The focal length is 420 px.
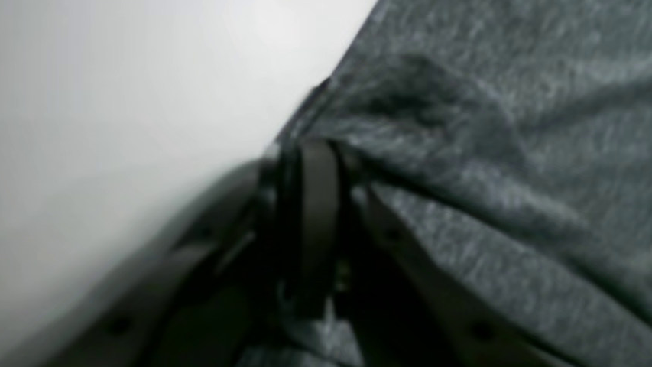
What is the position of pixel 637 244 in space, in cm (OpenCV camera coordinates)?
(13.4, 2.7, 18.6)

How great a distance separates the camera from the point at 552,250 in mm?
161

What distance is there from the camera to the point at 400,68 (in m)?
0.129

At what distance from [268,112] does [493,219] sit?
8.5 cm

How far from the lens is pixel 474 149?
14.1 centimetres

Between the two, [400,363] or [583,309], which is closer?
[400,363]

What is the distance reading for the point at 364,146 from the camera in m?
0.124

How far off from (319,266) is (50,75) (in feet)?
0.253

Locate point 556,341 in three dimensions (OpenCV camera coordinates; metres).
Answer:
(0.087, 0.060, 0.161)

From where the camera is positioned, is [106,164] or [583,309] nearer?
[106,164]

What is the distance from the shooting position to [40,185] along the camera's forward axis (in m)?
0.093

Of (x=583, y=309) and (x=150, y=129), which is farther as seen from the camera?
(x=583, y=309)

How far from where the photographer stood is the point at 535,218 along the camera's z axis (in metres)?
0.152

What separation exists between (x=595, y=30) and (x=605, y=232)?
8.2 cm

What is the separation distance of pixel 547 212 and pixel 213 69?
12.5 centimetres

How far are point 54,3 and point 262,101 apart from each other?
0.177 ft

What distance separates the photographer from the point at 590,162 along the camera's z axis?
0.570ft

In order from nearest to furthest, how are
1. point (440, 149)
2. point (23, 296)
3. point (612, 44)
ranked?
point (23, 296)
point (440, 149)
point (612, 44)

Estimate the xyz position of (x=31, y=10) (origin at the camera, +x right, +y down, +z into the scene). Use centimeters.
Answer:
(-6.7, -4.0, 9.1)

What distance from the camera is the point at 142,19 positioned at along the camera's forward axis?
0.102m

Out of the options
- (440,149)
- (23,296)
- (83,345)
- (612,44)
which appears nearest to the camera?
(83,345)

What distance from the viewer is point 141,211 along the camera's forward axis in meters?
0.104

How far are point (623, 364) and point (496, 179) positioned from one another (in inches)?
4.27
